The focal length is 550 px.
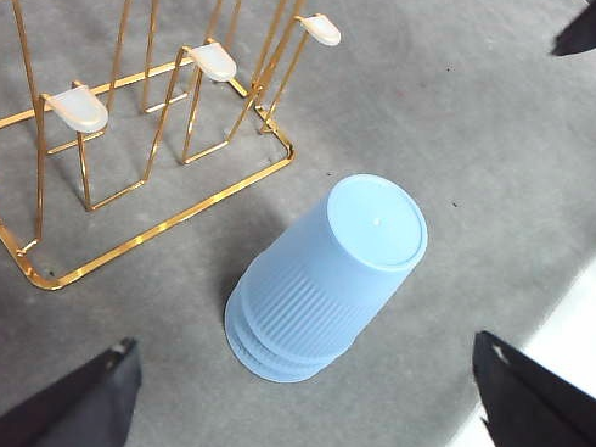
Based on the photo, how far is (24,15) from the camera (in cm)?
45.2

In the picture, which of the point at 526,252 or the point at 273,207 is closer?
the point at 273,207

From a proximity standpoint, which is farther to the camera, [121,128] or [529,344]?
[529,344]

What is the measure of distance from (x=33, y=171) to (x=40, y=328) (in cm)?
11.4

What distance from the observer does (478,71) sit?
25.54 inches

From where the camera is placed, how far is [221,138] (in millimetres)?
461

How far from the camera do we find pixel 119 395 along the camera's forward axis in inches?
4.35

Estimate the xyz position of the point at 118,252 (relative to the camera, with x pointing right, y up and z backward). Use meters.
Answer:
(-0.122, -0.020, -0.380)

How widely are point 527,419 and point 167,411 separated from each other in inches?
11.19

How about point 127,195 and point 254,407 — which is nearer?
point 254,407

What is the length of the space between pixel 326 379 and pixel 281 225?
0.12 metres

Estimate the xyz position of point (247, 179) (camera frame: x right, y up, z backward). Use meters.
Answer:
(-0.041, 0.036, -0.448)

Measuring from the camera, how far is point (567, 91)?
69.7 cm

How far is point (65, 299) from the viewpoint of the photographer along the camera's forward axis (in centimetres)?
35.3

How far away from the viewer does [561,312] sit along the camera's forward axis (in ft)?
1.64

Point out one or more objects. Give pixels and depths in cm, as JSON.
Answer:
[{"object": "grey mat", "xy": [506, 206], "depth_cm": 54.6}]

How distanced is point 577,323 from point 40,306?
440 millimetres

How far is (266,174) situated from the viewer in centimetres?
45.9
